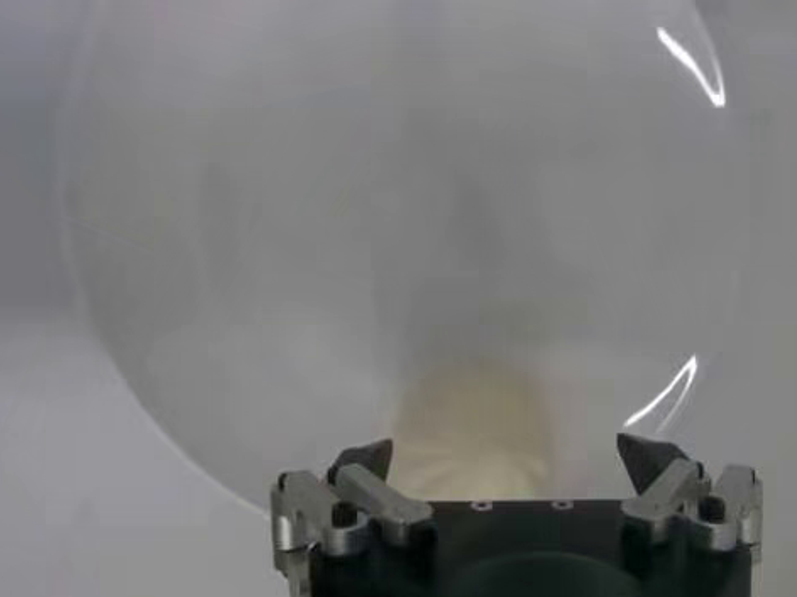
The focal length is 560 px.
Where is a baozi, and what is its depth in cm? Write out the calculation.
Position in the image: (479, 432)
Opposite edges: (393, 432), (550, 432)
Apparent size = 550 − 393 = 157 px
Real size ≈ 8.5 cm
Distance from the camera = focal length × real size ÷ apparent size = 560 × 8.5 ÷ 157 = 30.3 cm
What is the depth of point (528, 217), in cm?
28.2
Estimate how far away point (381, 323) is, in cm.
26.6
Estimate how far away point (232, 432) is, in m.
0.249
